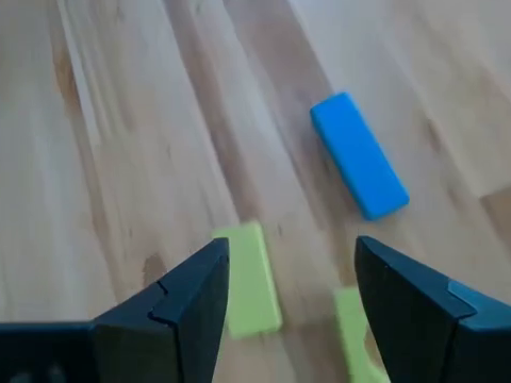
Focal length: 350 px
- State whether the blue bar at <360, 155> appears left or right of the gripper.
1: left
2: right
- 2
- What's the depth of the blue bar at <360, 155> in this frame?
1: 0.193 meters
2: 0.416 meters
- 1
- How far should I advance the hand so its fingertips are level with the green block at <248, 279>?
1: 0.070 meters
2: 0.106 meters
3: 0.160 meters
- 1
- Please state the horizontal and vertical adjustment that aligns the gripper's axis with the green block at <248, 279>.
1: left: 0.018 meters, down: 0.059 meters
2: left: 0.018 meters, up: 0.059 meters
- 1
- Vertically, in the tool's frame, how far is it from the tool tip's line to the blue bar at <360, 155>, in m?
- Up: 0.007 meters
